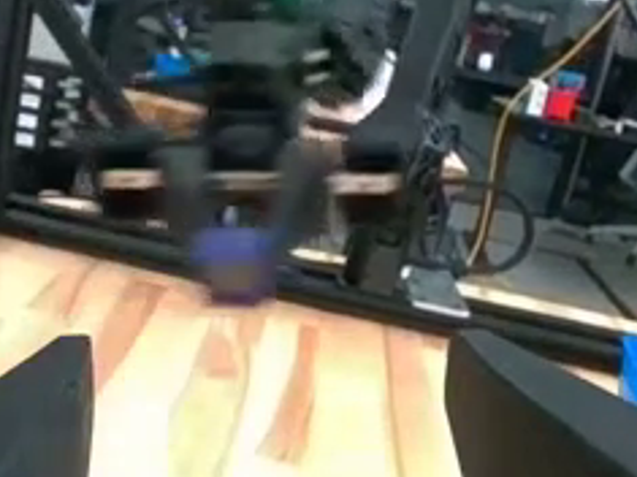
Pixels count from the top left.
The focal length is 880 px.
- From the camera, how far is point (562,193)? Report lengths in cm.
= 465.9
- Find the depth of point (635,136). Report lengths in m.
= 4.328
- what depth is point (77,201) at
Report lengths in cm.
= 86.4
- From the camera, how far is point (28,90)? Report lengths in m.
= 0.800
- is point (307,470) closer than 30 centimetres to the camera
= Nope.
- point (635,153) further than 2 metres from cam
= Yep.
